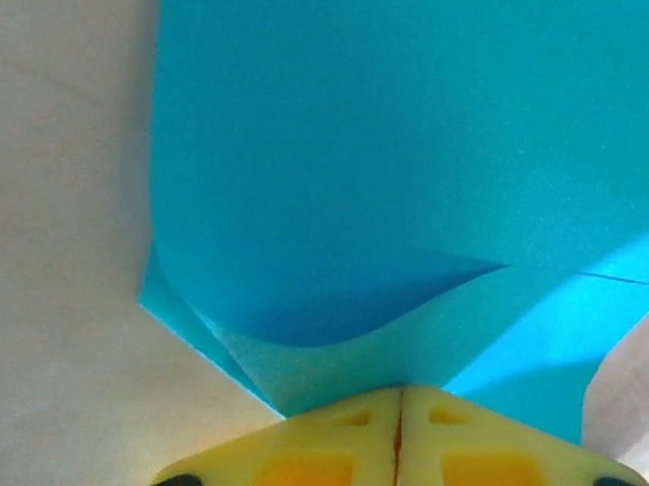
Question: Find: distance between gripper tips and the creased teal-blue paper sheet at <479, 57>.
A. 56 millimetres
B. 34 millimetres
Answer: A

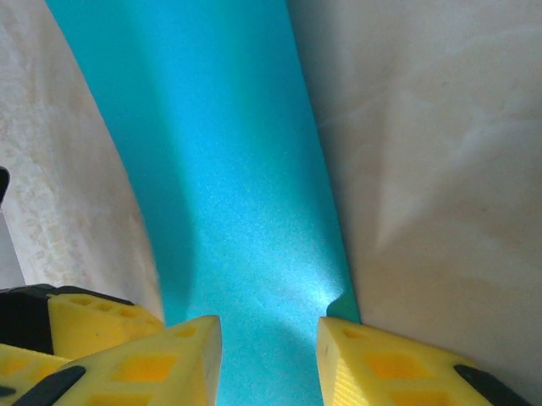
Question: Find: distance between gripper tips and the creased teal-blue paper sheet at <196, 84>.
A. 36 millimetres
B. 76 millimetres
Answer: B

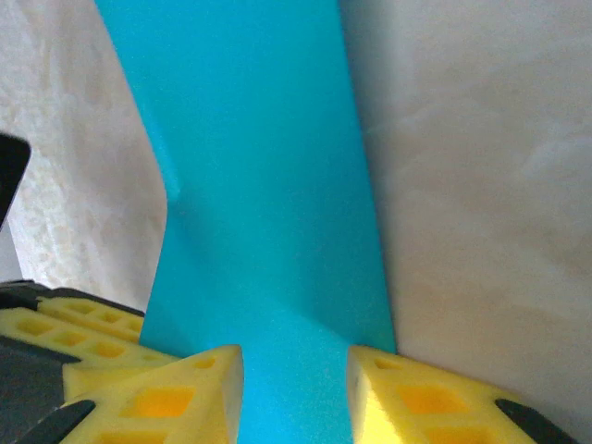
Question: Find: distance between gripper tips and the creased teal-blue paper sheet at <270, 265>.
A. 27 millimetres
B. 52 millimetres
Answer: A

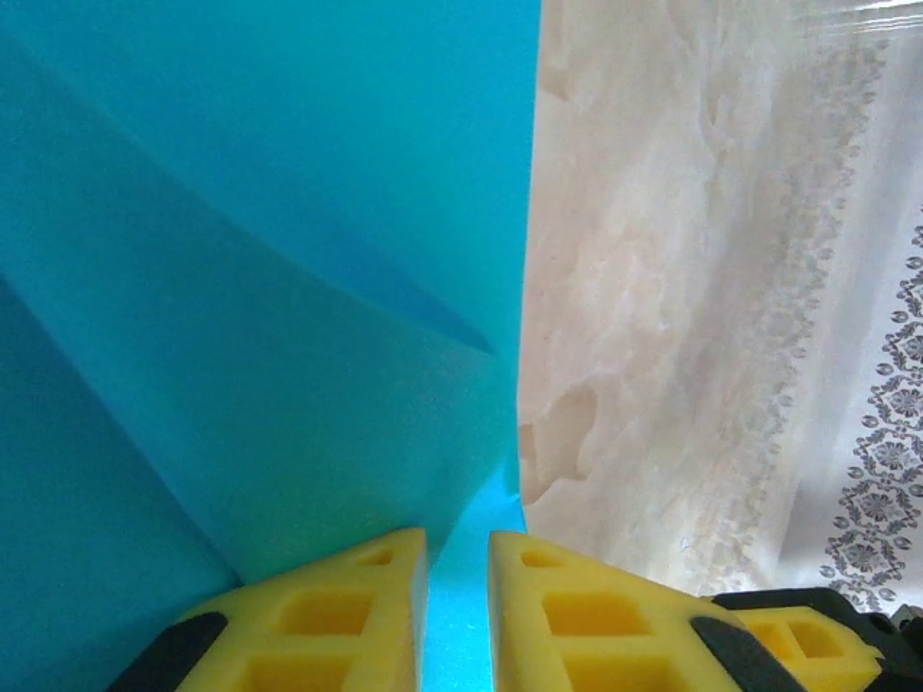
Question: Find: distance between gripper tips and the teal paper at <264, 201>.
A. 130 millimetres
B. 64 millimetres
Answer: B

